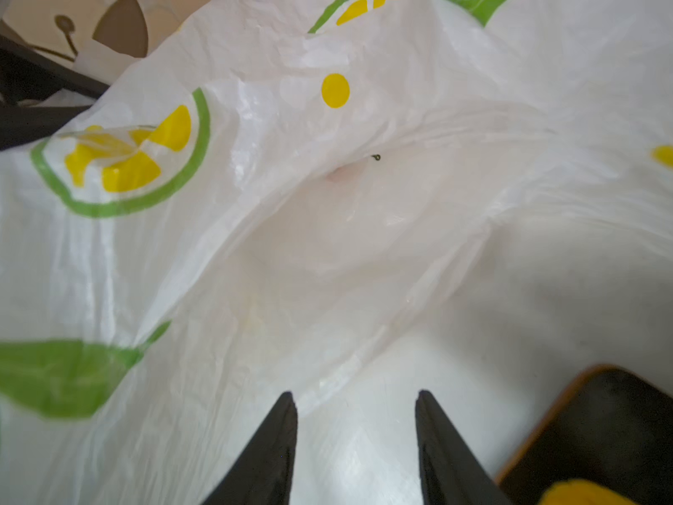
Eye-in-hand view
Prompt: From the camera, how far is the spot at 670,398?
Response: The camera's distance to the spot at 670,398 comes out to 0.121m.

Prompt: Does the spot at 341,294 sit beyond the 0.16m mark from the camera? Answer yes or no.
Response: yes

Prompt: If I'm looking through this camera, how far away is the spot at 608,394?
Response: The spot at 608,394 appears at a camera distance of 0.131m.

